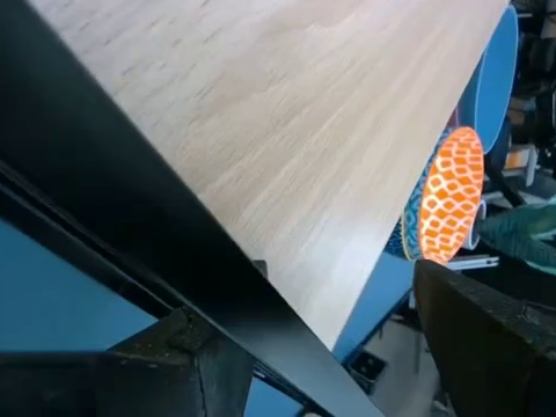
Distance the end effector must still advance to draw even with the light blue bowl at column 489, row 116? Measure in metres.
0.359 metres

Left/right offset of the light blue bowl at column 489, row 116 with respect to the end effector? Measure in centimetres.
20.9 centimetres right

